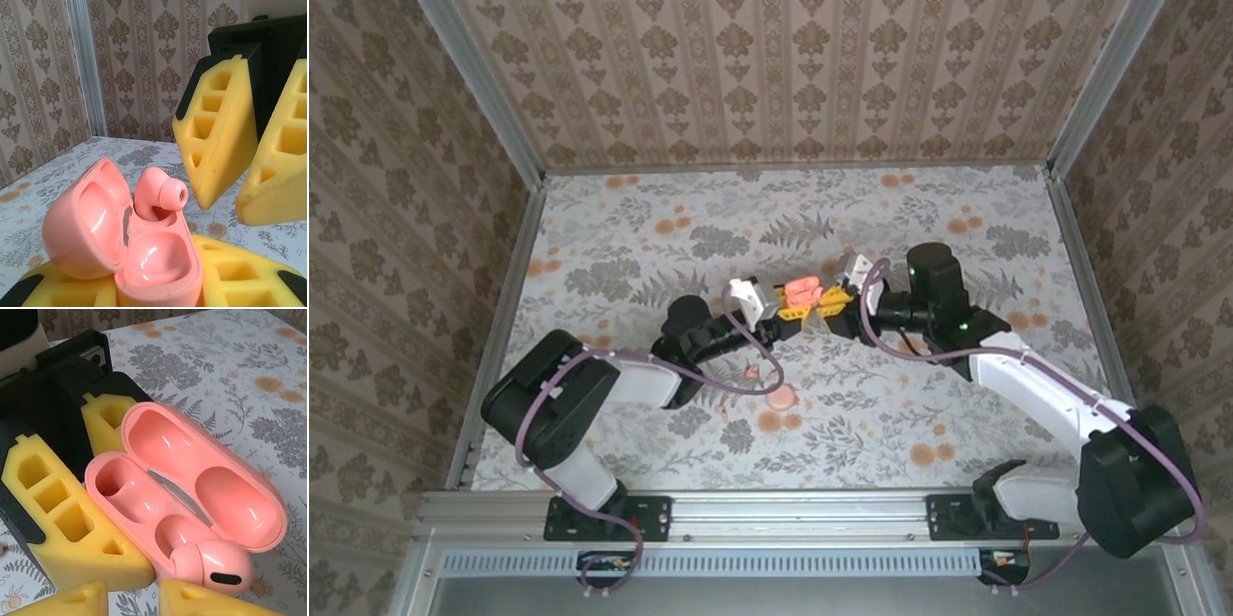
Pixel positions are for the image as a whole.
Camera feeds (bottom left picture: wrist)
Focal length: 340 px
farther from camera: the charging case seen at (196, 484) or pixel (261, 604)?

pixel (261, 604)

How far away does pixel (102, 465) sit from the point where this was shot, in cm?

11.4cm

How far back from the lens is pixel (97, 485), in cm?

11.1cm

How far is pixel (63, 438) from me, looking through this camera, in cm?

15.5cm

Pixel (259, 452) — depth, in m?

0.415m

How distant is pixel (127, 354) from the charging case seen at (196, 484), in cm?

51.5cm

